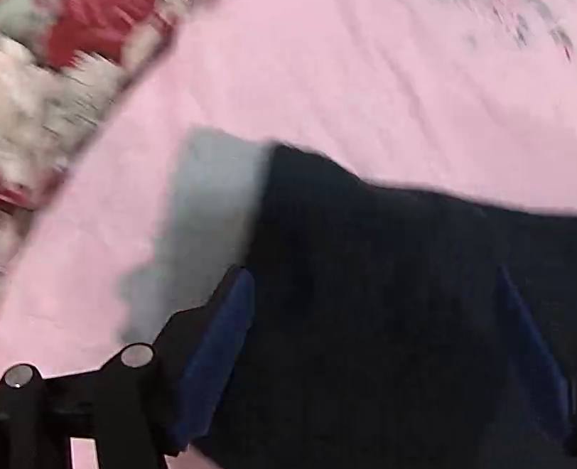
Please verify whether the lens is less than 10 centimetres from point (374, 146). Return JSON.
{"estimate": false}

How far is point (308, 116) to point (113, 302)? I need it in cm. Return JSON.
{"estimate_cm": 15}

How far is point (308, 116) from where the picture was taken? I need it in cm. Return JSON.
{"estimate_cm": 25}

